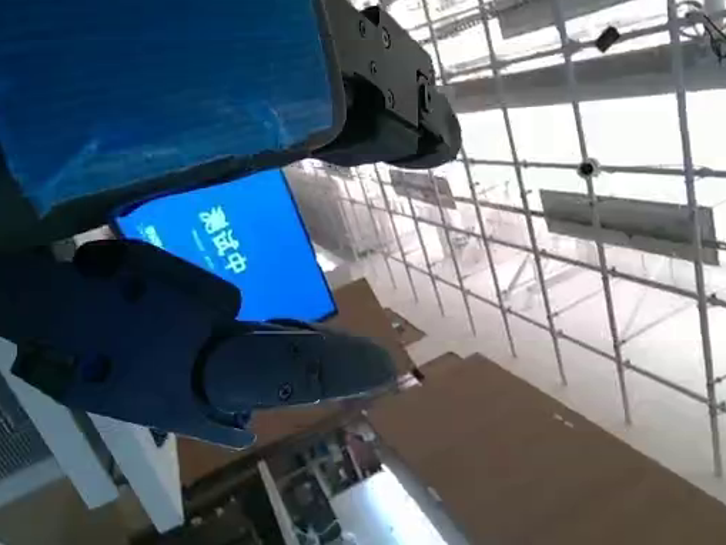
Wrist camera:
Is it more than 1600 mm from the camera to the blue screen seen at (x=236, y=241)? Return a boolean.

false

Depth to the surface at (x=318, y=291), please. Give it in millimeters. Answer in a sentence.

In this image, the depth of the surface at (x=318, y=291) is roughly 1291 mm.

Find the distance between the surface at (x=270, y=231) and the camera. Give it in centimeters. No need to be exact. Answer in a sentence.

The z-distance from the camera to the surface at (x=270, y=231) is 121 cm.

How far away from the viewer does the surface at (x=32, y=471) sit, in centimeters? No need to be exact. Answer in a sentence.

The distance between the lens and the surface at (x=32, y=471) is 118 cm.

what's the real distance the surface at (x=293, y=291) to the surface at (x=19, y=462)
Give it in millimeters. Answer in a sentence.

Going straight from the surface at (x=293, y=291) to the surface at (x=19, y=462) covers 702 mm.

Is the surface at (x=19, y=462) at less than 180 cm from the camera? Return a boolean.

true

